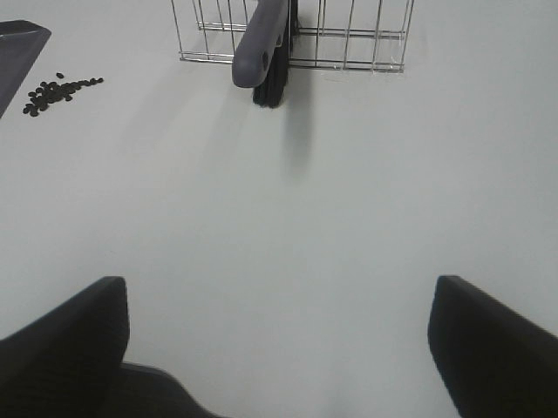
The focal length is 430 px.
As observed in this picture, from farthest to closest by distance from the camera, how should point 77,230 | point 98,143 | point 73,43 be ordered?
point 73,43 > point 98,143 > point 77,230

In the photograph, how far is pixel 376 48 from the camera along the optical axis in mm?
593

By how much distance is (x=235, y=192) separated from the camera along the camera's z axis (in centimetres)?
44.8

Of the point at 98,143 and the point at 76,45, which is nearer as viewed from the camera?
the point at 98,143

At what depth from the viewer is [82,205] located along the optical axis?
1.445ft

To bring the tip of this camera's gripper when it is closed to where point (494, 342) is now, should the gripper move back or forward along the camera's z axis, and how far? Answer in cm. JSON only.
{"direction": "back", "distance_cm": 3.4}

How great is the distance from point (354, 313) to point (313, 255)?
6.4 centimetres

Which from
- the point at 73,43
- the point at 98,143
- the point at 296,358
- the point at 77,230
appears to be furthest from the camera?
the point at 73,43

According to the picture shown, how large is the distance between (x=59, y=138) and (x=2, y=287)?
0.612 ft

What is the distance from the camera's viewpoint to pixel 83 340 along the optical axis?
88 millimetres

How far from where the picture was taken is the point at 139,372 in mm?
339

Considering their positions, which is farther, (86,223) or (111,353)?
(86,223)

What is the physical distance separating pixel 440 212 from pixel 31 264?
1.266 ft

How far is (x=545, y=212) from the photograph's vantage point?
426 mm

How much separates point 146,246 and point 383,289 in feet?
0.719

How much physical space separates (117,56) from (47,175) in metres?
0.219

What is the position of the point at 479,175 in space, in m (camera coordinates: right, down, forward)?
(0.208, -0.019, 0.457)

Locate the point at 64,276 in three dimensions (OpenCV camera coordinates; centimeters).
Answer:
(-19.1, 7.4, 39.1)

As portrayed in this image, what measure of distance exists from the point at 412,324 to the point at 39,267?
330 mm

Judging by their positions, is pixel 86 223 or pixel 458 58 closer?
pixel 86 223

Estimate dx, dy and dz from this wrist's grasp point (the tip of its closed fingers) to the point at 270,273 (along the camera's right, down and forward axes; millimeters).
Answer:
(-8, 40, 268)

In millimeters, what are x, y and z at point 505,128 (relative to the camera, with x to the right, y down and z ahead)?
(257, -74, 500)

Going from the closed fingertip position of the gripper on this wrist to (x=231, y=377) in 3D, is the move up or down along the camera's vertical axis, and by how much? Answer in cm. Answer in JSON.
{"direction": "down", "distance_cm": 10.9}

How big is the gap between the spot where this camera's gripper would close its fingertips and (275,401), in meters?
0.237

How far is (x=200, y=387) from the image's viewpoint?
331 millimetres

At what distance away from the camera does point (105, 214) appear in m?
0.434

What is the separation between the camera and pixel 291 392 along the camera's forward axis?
12.88 inches
